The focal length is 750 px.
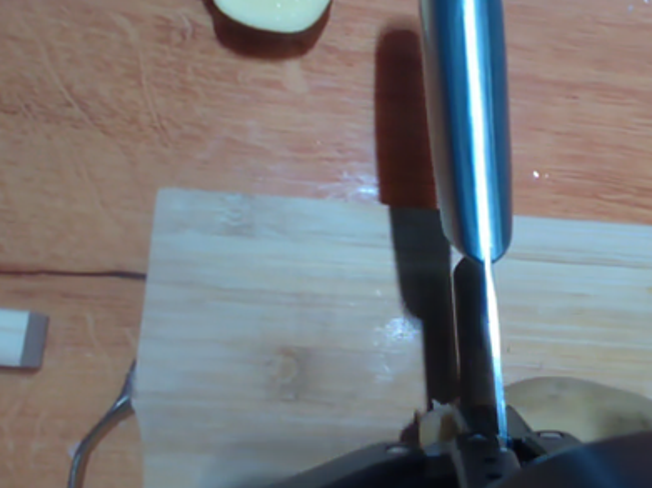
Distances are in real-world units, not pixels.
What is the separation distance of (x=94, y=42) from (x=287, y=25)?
7.9cm

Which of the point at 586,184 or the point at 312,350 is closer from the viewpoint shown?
the point at 312,350

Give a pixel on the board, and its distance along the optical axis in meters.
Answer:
[280, 318], 0.269 meters

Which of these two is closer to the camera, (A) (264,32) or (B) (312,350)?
(B) (312,350)

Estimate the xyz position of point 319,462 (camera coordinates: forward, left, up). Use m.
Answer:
(0.261, 0.002, -0.076)

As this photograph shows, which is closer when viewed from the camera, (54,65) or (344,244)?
(344,244)

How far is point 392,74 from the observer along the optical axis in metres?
0.31

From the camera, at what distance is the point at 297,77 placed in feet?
1.00

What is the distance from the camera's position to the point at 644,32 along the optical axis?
31.2 cm

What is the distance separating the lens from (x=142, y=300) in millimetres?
286

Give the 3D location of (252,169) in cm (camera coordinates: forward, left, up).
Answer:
(29.6, 2.9, 2.9)

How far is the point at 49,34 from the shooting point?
0.30 metres

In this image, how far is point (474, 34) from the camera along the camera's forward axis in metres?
0.19

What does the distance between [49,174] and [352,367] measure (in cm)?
13.8

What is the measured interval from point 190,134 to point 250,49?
1.68 inches

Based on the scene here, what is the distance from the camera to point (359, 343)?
0.881 feet

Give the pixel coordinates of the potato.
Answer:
(614,405)

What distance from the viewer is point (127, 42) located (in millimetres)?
305

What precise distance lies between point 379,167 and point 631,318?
0.11m
